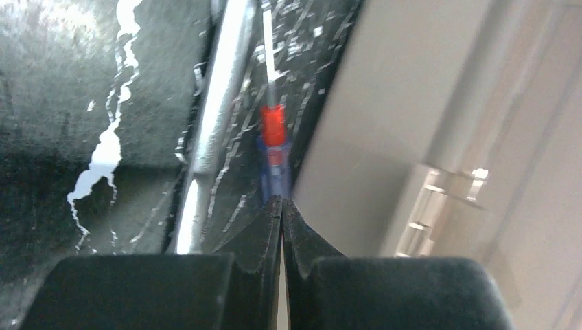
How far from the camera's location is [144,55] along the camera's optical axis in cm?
10.7

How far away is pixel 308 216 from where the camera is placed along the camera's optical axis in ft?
0.75

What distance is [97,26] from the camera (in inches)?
3.62

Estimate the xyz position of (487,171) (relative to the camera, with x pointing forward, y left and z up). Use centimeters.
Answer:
(17.5, -12.0, -0.2)

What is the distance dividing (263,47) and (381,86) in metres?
0.09

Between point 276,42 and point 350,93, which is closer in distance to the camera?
point 276,42

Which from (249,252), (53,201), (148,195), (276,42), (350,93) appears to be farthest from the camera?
(350,93)

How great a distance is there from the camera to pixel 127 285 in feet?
0.10

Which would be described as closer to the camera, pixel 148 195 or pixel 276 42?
pixel 148 195

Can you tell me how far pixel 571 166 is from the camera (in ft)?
0.56

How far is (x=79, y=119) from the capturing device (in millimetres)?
97

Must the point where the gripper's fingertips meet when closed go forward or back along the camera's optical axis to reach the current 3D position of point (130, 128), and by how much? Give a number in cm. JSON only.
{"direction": "back", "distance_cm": 3.6}

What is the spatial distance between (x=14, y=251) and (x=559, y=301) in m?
0.26

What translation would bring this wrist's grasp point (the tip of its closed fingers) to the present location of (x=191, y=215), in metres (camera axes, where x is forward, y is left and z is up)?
(0.009, 0.048, -0.008)

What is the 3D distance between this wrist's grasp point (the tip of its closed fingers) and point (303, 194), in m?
0.09

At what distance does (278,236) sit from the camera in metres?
0.10

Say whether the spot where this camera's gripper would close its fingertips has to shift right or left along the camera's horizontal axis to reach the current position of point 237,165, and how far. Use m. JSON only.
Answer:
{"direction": "left", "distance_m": 0.027}

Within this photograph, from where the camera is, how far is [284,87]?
0.19m

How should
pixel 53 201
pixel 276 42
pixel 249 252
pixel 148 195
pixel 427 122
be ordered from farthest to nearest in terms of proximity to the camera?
1. pixel 427 122
2. pixel 276 42
3. pixel 148 195
4. pixel 53 201
5. pixel 249 252

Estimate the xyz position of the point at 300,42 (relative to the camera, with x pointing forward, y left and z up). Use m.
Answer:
(0.187, -0.010, 0.079)

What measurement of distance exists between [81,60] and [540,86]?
9.11 inches

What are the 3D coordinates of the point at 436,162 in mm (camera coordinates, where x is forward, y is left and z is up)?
(181, -93, 3)

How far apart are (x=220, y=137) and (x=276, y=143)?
40 millimetres

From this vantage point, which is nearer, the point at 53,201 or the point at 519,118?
the point at 53,201

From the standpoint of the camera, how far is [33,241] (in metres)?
0.10

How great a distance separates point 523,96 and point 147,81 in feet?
0.66

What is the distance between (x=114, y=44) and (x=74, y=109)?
25mm
